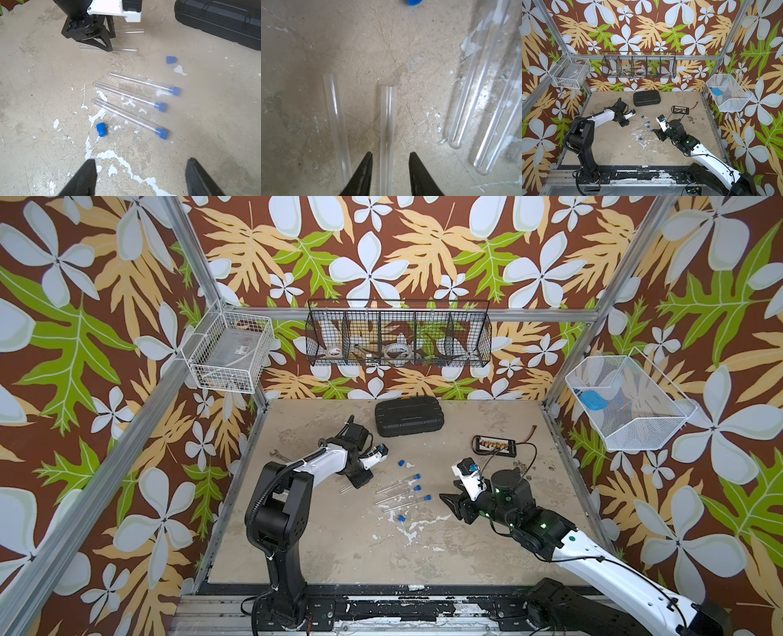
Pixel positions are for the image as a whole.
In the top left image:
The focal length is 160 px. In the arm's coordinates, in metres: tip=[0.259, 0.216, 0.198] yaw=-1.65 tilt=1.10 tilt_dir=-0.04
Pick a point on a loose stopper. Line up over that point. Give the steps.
Loose stopper: pixel (100, 128)
Going straight down, the gripper lands at: (149, 190)
Error right in the image: about -0.085 m
Error up in the image: about 0.085 m
Image right, in the arm's axes = (cos(yaw), sin(yaw)) = (cos(-1.65), sin(-1.65)) = (-0.079, -0.997)
Image up, in the arm's axes = (-sin(yaw), cos(yaw)) = (0.997, -0.079)
Move = error right * image right + error up * image up = -0.085 * (-0.079, -0.997) + 0.085 * (0.997, -0.079) = (0.091, 0.078) m
Target = tip + move = (0.259, 0.216) + (0.091, 0.078) = (0.350, 0.294) m
Distance to move = sqrt(0.091^2 + 0.078^2) = 0.120 m
Lined up before the move (within 0.02 m)? 0.120 >= 0.02, so no
